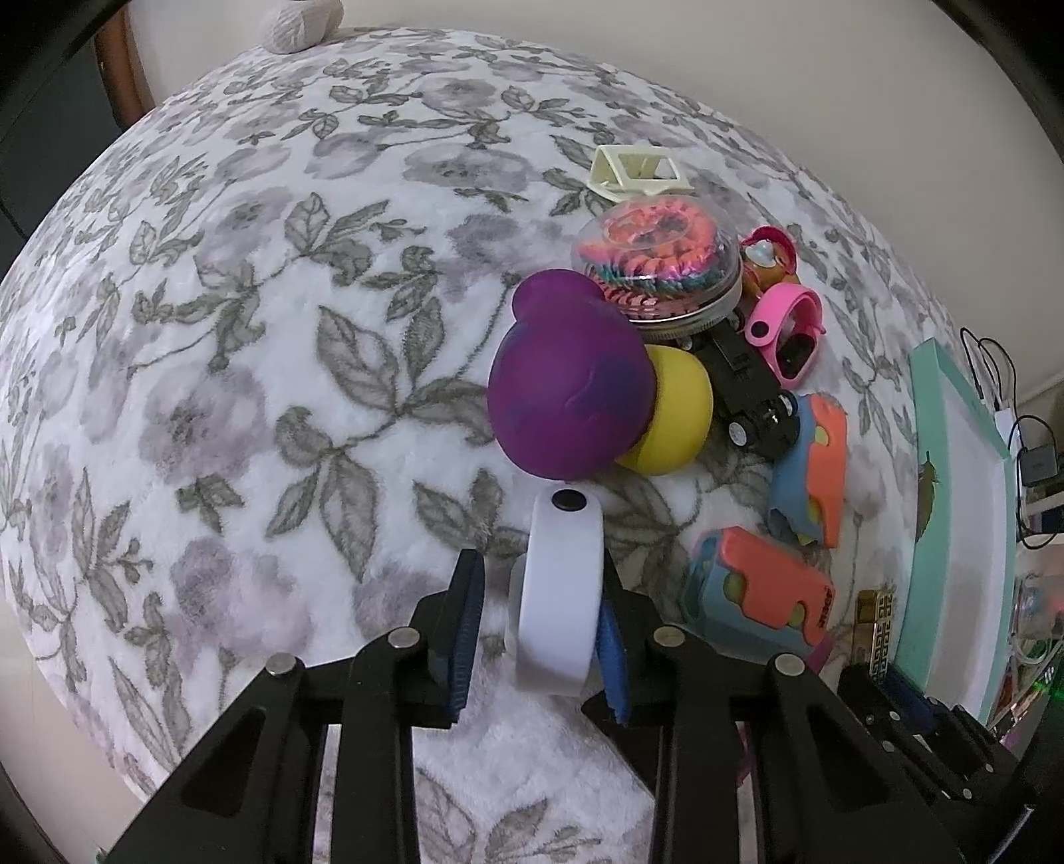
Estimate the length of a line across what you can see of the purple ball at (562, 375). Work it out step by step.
True span ~ 4.6 cm
Edges: (496, 355), (653, 403)
Apparent span = sqrt((653 - 496)**2 + (403 - 355)**2) = 164 px
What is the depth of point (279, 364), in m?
0.14
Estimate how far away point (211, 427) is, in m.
0.13
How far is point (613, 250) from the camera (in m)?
0.14
